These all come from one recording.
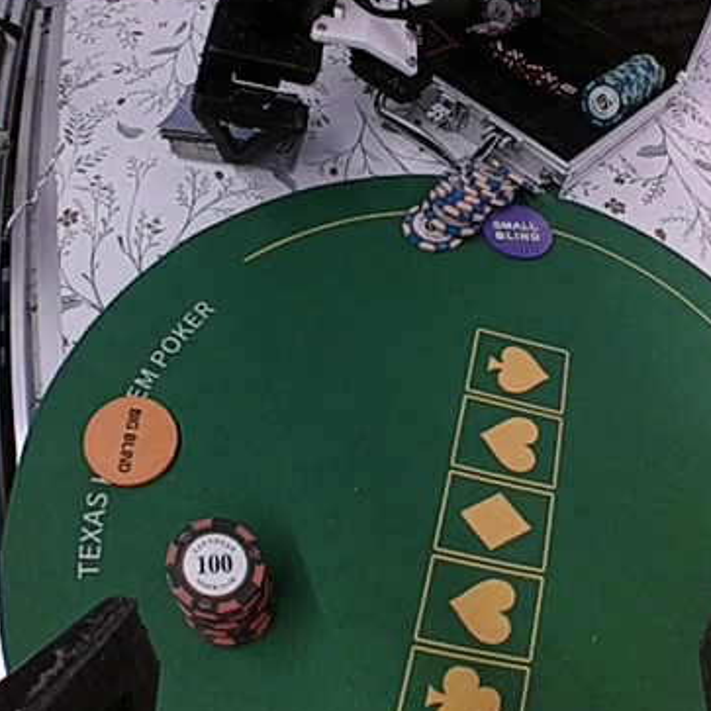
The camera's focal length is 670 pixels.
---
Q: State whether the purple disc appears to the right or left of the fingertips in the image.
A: right
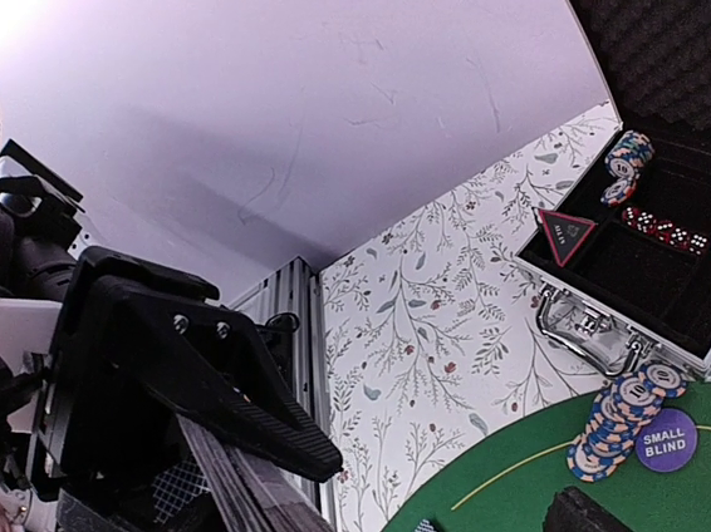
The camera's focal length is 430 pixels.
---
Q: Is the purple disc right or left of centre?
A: right
